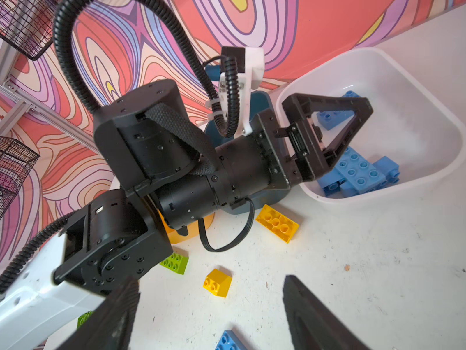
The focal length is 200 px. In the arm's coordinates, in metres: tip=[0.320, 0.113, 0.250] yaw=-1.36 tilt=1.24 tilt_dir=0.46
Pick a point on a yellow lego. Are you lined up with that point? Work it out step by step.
Yellow lego: at (276, 222)
Going straight down, the gripper lands at: (316, 323)
Offset right in the picture ≈ -0.015 m
Offset up in the picture ≈ 0.124 m
Picture right, in the arm's axes = (cos(yaw), sin(yaw)) = (cos(-1.36), sin(-1.36)) = (0.209, -0.978)
Picture up, in the arm's axes = (-sin(yaw), cos(yaw)) = (0.978, 0.209)
Move = offset right * picture right + offset up * picture up = -0.015 * (0.209, -0.978) + 0.124 * (0.978, 0.209) = (0.118, 0.041) m
Target = tip + move = (0.320, 0.113) + (0.118, 0.041) = (0.438, 0.154) m
Distance to move = sqrt(0.118^2 + 0.041^2) = 0.125 m
Lined up (within 0.02 m)? 0.125 >= 0.02, so no
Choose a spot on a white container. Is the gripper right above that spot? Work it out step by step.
White container: at (412, 130)
Going straight down, the gripper lands at: (316, 323)
Offset right in the picture ≈ 0.194 m
Offset up in the picture ≈ 0.193 m
Picture right, in the arm's axes = (cos(yaw), sin(yaw)) = (cos(-1.36), sin(-1.36)) = (0.209, -0.978)
Picture up, in the arm's axes = (-sin(yaw), cos(yaw)) = (0.978, 0.209)
Move = offset right * picture right + offset up * picture up = 0.194 * (0.209, -0.978) + 0.193 * (0.978, 0.209) = (0.229, -0.149) m
Target = tip + move = (0.320, 0.113) + (0.229, -0.149) = (0.549, -0.036) m
Distance to move = sqrt(0.229^2 + (-0.149)^2) = 0.273 m
Lined up (within 0.02 m)? 0.273 >= 0.02, so no
